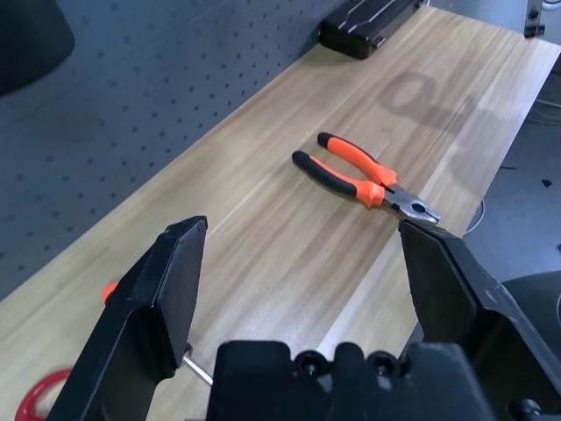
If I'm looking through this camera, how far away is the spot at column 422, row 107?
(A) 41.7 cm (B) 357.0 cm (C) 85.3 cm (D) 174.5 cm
A
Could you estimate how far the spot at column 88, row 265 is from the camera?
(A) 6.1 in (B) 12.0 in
B
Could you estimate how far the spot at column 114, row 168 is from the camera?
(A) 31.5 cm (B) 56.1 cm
A
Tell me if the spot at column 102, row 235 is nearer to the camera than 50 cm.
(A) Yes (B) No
A
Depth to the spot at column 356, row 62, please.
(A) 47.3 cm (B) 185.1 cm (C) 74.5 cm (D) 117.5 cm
A
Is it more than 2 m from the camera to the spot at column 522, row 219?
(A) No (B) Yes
A
